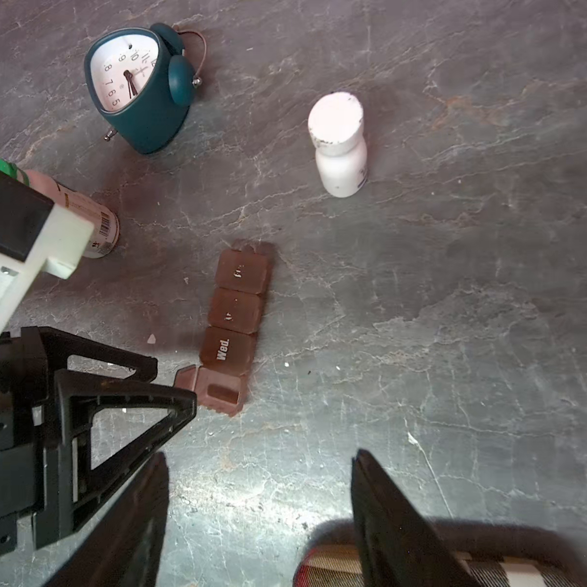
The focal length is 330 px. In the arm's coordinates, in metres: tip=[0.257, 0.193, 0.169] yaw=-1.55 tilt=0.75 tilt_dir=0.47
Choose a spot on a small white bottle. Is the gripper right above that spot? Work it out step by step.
Small white bottle: at (337, 121)
Going straight down, the gripper lands at: (333, 402)
Error right in the picture ≈ 0.020 m
Error up in the picture ≈ 0.156 m
Picture right, in the arm's axes = (cos(yaw), sin(yaw)) = (cos(-1.55), sin(-1.55)) = (0.021, -1.000)
Picture up, in the arm's axes = (-sin(yaw), cos(yaw)) = (1.000, 0.021)
Move = error right * picture right + error up * picture up = 0.020 * (0.021, -1.000) + 0.156 * (1.000, 0.021) = (0.156, -0.017) m
Target = tip + move = (0.257, 0.193) + (0.156, -0.017) = (0.413, 0.176) m
Distance to move = sqrt(0.156^2 + (-0.017)^2) = 0.157 m
Lined up (within 0.02 m)? 0.157 >= 0.02, so no
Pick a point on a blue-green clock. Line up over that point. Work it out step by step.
Blue-green clock: at (141, 78)
Going straight down, the gripper lands at: (333, 402)
Error right in the picture ≈ -0.143 m
Error up in the picture ≈ 0.251 m
Picture right, in the arm's axes = (cos(yaw), sin(yaw)) = (cos(-1.55), sin(-1.55)) = (0.021, -1.000)
Picture up, in the arm's axes = (-sin(yaw), cos(yaw)) = (1.000, 0.021)
Move = error right * picture right + error up * picture up = -0.143 * (0.021, -1.000) + 0.251 * (1.000, 0.021) = (0.248, 0.148) m
Target = tip + move = (0.257, 0.193) + (0.248, 0.148) = (0.505, 0.341) m
Distance to move = sqrt(0.248^2 + 0.148^2) = 0.289 m
Lined up to begin with (within 0.02 m)? 0.289 >= 0.02, so no
